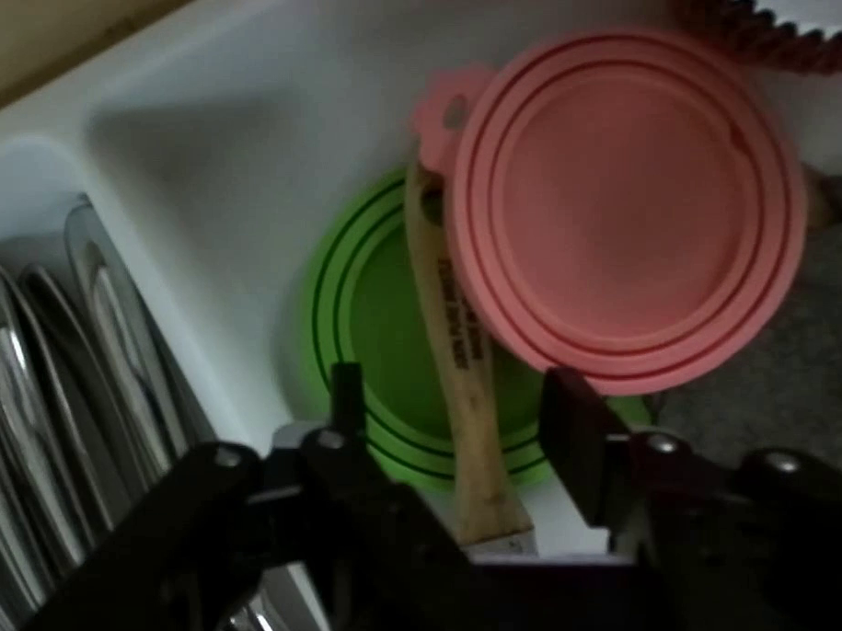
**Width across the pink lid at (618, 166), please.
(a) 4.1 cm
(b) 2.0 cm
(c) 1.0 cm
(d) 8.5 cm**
d

